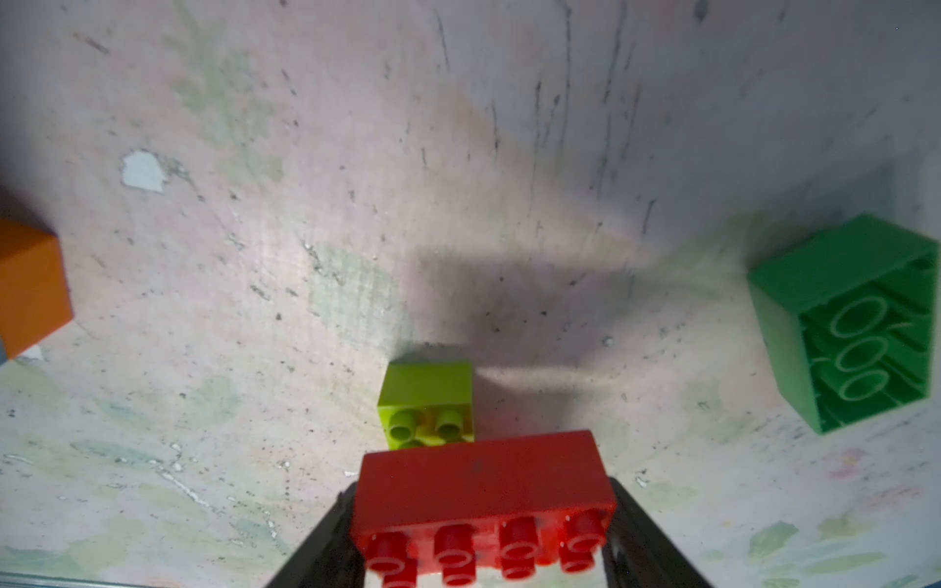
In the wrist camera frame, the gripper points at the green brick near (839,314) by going up.
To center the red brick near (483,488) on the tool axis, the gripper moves 0.1 inches to the right and 0.6 inches up.
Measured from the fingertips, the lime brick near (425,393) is 1.3 inches away.
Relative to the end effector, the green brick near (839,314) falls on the right.
